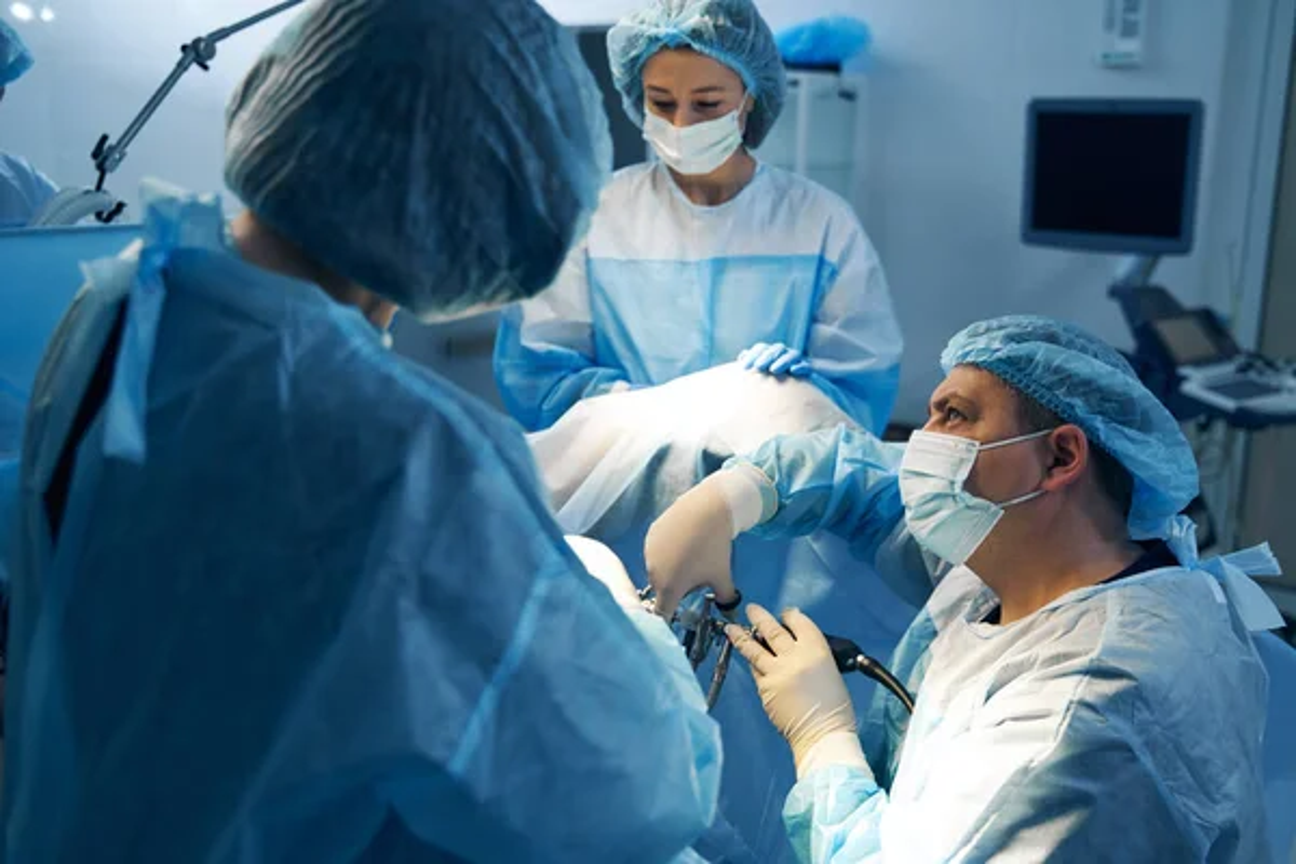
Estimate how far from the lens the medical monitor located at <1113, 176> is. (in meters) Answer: Maybe 3.73m.
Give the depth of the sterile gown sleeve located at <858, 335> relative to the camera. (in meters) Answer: It's roughly 2.78m from the lens.
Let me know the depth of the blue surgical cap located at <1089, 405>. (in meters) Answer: It's 1.92m away.
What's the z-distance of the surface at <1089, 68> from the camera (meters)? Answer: 4.13m from the camera.
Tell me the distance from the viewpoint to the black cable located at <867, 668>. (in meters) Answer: About 2.08m from the camera.
